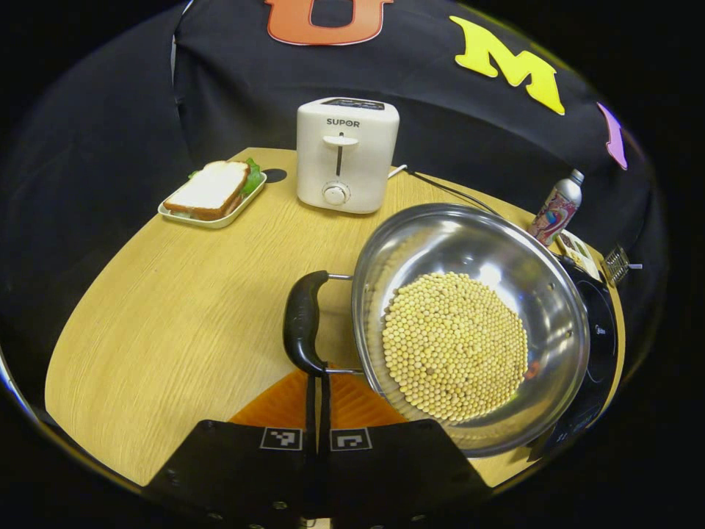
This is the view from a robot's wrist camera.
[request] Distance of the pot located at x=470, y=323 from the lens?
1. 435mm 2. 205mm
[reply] 2
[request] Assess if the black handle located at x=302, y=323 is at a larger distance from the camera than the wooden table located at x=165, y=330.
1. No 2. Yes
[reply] 1
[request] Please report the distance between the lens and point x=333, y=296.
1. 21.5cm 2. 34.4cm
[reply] 1
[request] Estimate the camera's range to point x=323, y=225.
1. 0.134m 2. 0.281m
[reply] 2
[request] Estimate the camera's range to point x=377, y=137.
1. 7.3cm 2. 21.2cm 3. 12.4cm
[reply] 2
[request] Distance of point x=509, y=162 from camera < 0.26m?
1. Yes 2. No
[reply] 2
